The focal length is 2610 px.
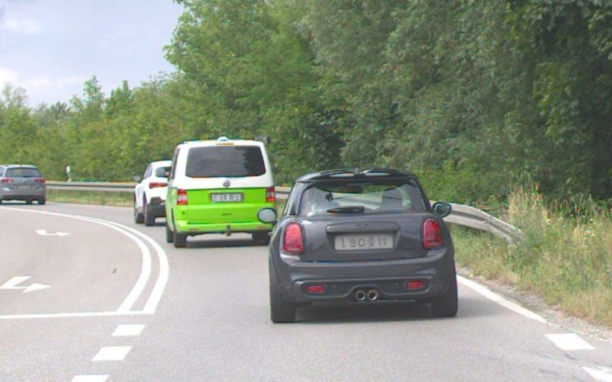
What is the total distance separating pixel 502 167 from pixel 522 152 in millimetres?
6582

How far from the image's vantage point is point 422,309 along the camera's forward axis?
2546 centimetres

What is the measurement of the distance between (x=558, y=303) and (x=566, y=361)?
6.55m

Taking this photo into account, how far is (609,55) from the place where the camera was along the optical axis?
3743 centimetres

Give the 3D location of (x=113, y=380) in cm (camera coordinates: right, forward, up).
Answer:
(-133, 1813, -131)

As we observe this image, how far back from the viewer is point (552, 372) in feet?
60.2

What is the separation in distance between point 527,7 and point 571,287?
18444 millimetres

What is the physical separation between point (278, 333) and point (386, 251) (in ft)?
3.98

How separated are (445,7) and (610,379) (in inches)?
1119

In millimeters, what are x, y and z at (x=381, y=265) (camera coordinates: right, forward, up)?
(673, 23199, -660)

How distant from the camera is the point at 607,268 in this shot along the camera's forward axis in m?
24.3

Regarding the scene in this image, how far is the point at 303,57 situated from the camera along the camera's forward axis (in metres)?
76.2

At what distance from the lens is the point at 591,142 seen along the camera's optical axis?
45250 millimetres

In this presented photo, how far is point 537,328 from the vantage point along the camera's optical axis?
73.9 ft

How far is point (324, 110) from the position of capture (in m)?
74.4

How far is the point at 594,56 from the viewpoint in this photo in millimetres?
39630

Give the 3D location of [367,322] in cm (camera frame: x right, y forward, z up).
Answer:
(57, 2397, -119)
